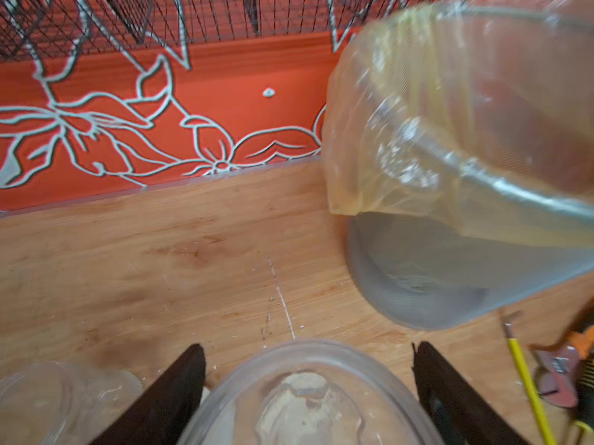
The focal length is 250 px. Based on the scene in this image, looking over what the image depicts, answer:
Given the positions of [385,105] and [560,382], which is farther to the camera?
[560,382]

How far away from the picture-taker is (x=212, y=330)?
0.356 metres

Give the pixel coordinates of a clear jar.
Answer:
[306,397]

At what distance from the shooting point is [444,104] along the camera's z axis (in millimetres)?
286

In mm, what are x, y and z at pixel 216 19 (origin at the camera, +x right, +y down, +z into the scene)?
(-102, -242, 315)

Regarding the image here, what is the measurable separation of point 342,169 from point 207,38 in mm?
282

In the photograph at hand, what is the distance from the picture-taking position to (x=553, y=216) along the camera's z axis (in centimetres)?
11.3

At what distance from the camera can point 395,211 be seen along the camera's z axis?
167 mm

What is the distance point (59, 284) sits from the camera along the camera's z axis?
402 mm

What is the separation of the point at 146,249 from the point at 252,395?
0.410 metres

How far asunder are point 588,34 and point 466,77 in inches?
3.66

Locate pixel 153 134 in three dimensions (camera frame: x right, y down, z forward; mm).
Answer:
(-234, -135, 416)

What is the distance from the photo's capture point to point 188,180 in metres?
0.505

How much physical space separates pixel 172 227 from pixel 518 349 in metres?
0.549

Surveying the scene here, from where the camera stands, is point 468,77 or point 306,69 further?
point 306,69

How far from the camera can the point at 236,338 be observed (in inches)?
13.73

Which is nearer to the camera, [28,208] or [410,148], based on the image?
[410,148]

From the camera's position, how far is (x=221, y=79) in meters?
0.375
